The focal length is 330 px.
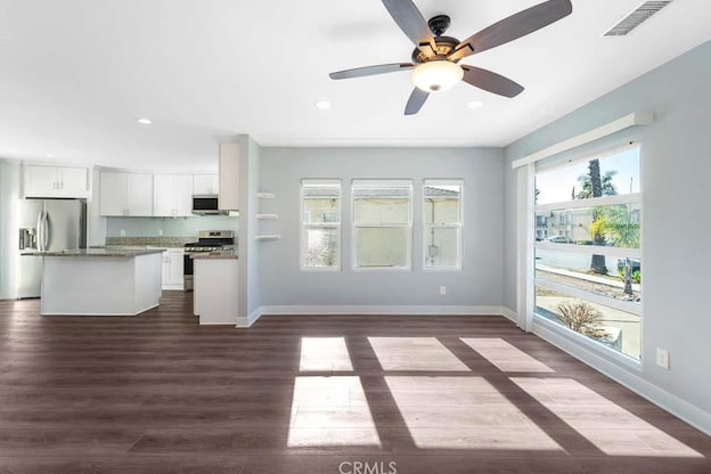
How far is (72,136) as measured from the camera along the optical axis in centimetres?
426

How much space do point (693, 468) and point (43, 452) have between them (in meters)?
3.54

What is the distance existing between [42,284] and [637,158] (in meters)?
7.22

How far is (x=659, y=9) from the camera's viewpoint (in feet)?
5.91

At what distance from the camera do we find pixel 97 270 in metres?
4.74

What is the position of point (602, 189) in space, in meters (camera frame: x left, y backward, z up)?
(-2.29, -3.04, 0.44)

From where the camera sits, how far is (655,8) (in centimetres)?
179

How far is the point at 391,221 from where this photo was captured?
4977 millimetres

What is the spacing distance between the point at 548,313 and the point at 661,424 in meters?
1.80

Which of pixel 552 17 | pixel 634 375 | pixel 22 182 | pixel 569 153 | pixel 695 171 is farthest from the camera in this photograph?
pixel 22 182

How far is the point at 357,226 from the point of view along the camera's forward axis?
195 inches

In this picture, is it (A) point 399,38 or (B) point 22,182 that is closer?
(A) point 399,38

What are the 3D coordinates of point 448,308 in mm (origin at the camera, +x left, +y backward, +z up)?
(-1380, -4862, -1058)

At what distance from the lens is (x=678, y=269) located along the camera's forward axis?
2275 millimetres

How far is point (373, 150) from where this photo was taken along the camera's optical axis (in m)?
4.87

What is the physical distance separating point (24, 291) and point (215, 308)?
4.15 metres

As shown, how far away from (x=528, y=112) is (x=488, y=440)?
3.08 m

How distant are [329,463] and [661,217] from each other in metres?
2.82

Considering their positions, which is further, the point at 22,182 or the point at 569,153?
the point at 22,182

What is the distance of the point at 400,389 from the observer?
258 centimetres

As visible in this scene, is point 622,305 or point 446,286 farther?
point 446,286

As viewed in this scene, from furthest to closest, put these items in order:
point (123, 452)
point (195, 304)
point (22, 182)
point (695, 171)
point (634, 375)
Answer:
point (22, 182)
point (195, 304)
point (634, 375)
point (695, 171)
point (123, 452)

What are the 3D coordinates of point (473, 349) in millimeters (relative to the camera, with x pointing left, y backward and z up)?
(-1242, -3448, -1182)
